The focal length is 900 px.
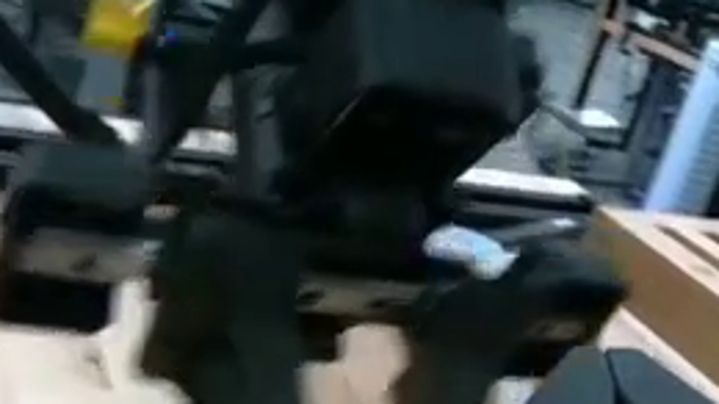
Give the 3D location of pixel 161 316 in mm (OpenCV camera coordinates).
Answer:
(-48, 29, 234)

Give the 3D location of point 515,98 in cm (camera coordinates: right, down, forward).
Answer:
(4.4, -2.9, 24.5)

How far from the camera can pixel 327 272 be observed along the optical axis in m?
0.261

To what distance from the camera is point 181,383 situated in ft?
0.810

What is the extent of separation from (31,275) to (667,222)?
24.1cm

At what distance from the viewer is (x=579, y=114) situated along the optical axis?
449.3 cm

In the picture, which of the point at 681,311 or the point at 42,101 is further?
the point at 42,101

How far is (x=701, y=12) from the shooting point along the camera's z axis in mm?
3937

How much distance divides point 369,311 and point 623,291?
0.266 feet

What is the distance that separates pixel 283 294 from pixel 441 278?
57mm

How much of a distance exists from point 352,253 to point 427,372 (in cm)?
4.2

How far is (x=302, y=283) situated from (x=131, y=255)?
0.045 metres

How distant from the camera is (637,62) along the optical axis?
14.342 ft

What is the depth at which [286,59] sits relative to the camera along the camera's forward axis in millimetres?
284

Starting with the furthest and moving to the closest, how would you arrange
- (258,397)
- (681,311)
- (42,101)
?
(42,101), (681,311), (258,397)

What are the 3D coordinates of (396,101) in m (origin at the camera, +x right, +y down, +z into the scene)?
(0.011, -0.026, 0.233)

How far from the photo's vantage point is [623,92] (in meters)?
4.448

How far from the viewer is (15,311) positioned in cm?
23.7

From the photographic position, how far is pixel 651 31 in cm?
372.7

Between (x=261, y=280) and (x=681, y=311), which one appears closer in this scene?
(x=261, y=280)

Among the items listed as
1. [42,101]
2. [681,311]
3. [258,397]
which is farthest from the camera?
[42,101]

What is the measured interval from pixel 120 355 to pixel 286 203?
267 mm
